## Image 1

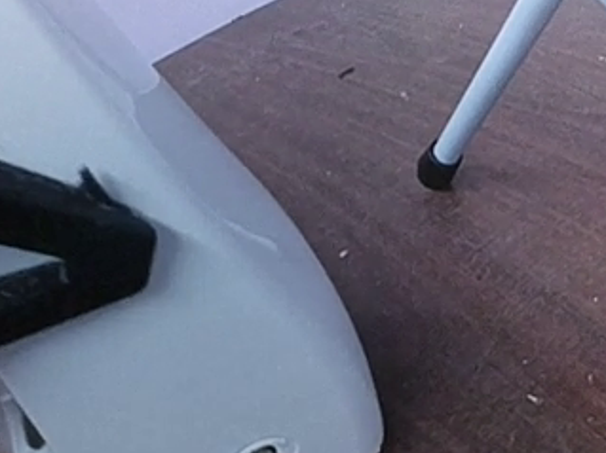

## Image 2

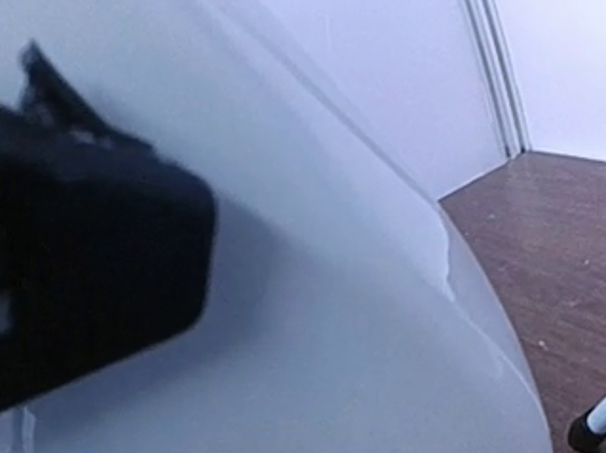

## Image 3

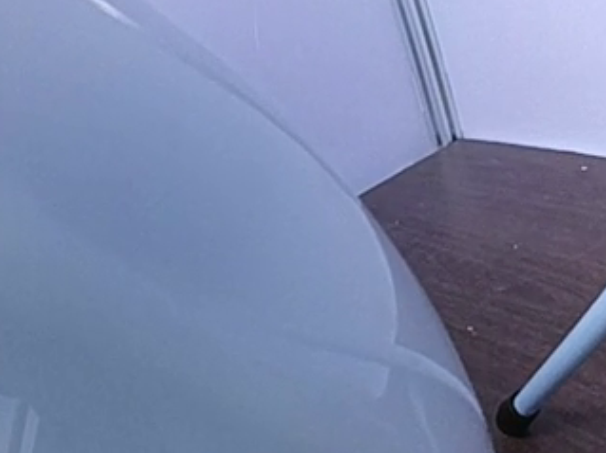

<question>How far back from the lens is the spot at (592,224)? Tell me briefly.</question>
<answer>496 mm, roughly.</answer>
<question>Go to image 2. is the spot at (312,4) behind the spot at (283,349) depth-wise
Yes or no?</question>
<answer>Yes</answer>
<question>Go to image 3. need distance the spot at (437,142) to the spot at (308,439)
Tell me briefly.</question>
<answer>They're about 789 mm apart.</answer>
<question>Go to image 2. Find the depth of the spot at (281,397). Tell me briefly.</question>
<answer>Estimated at 73 mm.</answer>
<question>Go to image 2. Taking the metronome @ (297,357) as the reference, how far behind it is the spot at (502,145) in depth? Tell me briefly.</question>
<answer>It's 728 mm farther away.</answer>
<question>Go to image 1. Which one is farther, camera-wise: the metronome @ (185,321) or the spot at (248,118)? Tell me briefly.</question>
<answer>That would be the spot at (248,118).</answer>
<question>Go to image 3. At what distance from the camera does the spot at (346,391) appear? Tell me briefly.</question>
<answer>Close to 76 mm.</answer>
